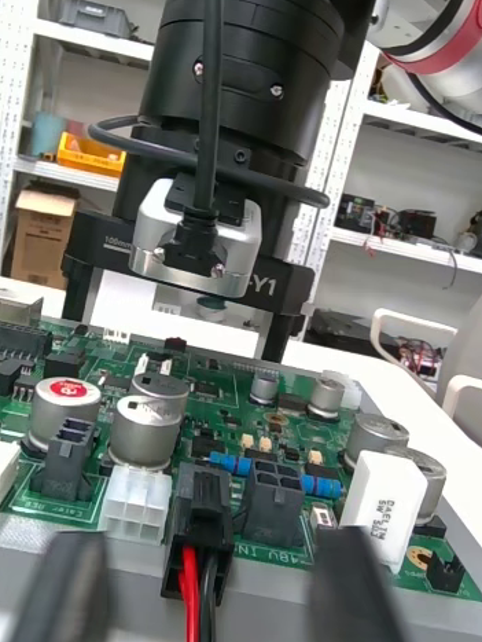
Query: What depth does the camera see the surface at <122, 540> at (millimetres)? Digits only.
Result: 123
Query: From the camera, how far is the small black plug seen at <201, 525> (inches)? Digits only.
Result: 4.6
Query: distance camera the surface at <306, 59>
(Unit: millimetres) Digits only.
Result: 234
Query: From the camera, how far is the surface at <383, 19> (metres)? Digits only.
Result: 0.285
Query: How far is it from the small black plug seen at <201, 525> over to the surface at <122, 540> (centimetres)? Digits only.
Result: 2.1
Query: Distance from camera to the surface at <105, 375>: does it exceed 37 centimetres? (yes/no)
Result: no
